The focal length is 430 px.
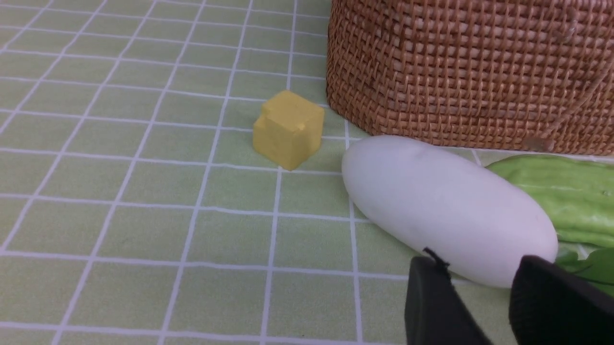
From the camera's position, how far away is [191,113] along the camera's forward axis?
0.322m

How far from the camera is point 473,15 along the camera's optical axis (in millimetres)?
252

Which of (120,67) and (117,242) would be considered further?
(120,67)

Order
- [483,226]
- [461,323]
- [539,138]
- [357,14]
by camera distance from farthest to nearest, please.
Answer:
[539,138], [357,14], [483,226], [461,323]

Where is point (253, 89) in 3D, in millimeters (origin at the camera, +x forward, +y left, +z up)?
(351, 45, 72)

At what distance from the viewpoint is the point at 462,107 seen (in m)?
0.293

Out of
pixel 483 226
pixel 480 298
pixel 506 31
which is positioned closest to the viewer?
pixel 483 226

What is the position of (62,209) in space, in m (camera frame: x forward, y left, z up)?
(0.250, 0.142, -0.018)

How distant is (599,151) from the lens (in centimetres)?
32.2

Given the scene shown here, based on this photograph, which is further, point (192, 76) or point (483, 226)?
point (192, 76)

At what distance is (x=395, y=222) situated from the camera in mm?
227

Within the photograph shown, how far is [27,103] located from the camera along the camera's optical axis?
314 mm

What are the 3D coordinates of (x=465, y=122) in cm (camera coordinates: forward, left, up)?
(30.1, -10.8, 3.9)

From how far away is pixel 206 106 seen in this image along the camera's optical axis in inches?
12.97

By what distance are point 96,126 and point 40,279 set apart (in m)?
0.122

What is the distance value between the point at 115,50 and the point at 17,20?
0.108 metres

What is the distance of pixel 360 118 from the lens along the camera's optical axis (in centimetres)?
31.9

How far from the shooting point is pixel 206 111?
1.069ft

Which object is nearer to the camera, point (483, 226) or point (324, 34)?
point (483, 226)

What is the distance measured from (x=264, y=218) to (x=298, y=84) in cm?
14.7

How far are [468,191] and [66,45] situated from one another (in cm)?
34.9

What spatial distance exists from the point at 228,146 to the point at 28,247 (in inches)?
5.11

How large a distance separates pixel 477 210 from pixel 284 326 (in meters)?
0.109
